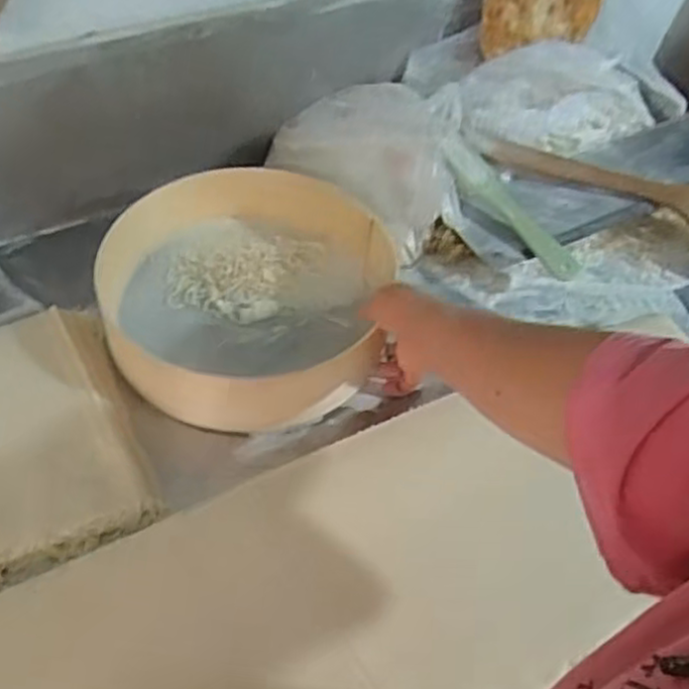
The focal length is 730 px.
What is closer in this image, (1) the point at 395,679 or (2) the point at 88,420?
(1) the point at 395,679

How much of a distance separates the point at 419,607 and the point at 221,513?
0.17 m

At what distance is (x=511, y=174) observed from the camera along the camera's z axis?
0.89 metres

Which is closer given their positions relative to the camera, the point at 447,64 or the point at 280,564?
the point at 280,564

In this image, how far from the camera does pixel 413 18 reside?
89.8 cm

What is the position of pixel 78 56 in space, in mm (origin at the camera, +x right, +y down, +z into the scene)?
(-263, -275, 717)

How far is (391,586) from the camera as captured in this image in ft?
1.86

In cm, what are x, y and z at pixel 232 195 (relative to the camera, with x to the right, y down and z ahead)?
(-12.8, -15.8, 81.8)

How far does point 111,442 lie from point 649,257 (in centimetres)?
62.1

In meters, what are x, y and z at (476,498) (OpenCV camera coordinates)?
(0.105, 0.131, 0.618)

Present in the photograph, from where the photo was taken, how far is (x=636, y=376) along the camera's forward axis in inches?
17.42

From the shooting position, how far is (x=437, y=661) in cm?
53.0

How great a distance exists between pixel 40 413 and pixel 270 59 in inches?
18.24

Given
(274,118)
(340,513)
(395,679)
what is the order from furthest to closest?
(274,118), (340,513), (395,679)

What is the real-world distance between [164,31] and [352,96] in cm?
23.2

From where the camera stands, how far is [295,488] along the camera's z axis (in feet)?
1.94

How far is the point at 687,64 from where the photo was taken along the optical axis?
3.957ft

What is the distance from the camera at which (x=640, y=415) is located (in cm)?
42.4

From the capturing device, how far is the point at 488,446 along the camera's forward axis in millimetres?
639

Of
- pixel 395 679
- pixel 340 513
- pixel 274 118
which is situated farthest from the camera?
pixel 274 118

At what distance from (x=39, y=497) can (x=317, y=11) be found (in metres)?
0.57

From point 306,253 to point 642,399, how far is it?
45.1cm
